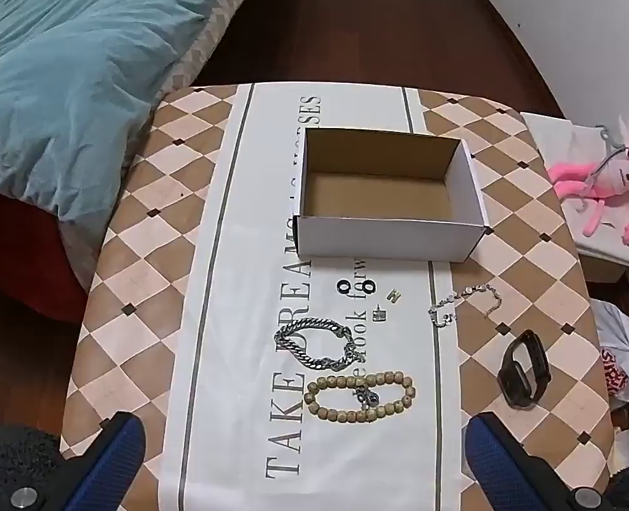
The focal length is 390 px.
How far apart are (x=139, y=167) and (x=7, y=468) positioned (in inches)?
15.20

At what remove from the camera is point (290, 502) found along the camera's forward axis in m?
0.277

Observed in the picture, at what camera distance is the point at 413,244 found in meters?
0.368

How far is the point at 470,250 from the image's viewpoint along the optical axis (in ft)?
1.227

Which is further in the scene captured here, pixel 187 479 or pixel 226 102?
pixel 226 102

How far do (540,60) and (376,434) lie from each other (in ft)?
5.264

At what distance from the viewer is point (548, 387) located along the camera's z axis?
323 millimetres

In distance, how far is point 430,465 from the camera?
0.294 m

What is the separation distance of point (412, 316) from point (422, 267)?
0.057m

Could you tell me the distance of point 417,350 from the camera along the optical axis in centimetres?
34.8

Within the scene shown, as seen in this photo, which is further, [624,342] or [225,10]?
[225,10]

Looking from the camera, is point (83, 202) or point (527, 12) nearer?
point (83, 202)

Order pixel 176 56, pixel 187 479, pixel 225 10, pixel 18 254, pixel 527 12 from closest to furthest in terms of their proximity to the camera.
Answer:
1. pixel 187 479
2. pixel 18 254
3. pixel 176 56
4. pixel 225 10
5. pixel 527 12

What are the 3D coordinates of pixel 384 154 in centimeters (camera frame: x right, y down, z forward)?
(7.8, -11.4, 42.4)

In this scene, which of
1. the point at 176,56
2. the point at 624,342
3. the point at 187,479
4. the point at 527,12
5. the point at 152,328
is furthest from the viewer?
the point at 527,12

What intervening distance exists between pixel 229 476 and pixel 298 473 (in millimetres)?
59

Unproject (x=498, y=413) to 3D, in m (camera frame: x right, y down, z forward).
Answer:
(0.175, 0.143, 0.316)

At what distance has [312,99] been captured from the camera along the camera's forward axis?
1.735 feet

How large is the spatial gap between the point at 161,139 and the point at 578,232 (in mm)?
827

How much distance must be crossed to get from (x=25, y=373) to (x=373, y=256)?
34.81 inches

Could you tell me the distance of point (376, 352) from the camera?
34.7 centimetres

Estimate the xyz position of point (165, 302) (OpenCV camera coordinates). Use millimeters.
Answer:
(-148, 45, 368)

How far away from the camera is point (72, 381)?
12.67 inches
